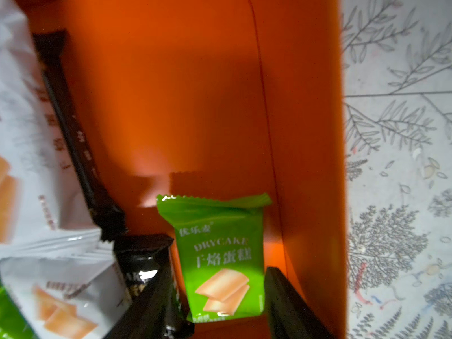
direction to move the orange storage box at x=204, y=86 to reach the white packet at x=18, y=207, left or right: left
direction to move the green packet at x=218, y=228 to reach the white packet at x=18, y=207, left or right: left
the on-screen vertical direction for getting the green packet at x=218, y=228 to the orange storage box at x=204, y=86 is up
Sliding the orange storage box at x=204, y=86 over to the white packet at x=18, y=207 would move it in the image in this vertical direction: down.
